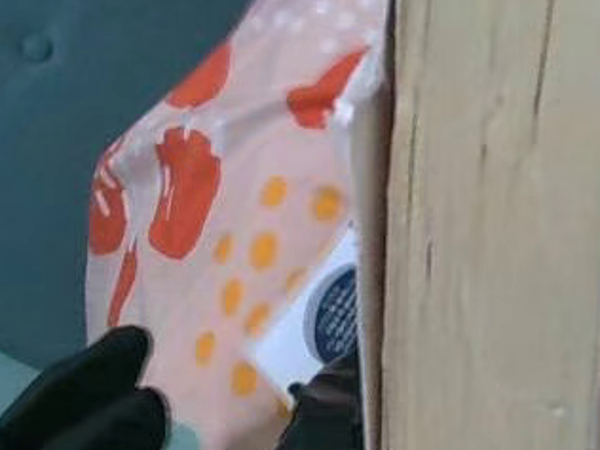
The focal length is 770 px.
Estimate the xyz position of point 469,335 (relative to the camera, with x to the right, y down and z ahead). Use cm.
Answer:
(1.3, 0.9, 5.8)

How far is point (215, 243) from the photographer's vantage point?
1.171ft

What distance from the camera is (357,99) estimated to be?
6.2 cm

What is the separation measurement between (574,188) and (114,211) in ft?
1.368

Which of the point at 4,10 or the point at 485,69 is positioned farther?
the point at 4,10

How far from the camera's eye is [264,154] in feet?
1.195

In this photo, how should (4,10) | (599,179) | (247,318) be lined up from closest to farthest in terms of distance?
(599,179) → (247,318) → (4,10)

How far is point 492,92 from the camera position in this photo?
0.058 meters

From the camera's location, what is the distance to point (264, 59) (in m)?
0.394

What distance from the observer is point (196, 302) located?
0.347 metres

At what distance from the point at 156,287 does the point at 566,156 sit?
13.06 inches

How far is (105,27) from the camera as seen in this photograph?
2.272 ft

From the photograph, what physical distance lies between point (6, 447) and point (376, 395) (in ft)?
0.749

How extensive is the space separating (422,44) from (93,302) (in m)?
0.415

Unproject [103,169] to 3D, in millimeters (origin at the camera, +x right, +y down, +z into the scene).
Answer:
(-120, -33, 485)

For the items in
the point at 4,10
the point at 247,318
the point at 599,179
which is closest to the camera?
the point at 599,179

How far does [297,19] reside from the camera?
39.0cm

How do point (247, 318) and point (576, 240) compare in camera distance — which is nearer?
point (576, 240)

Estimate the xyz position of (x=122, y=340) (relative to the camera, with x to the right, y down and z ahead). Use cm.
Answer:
(-6.0, 4.0, 26.4)

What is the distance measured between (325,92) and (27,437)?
0.198m

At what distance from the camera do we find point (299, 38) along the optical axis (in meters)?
0.384

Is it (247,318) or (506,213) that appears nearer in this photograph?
(506,213)
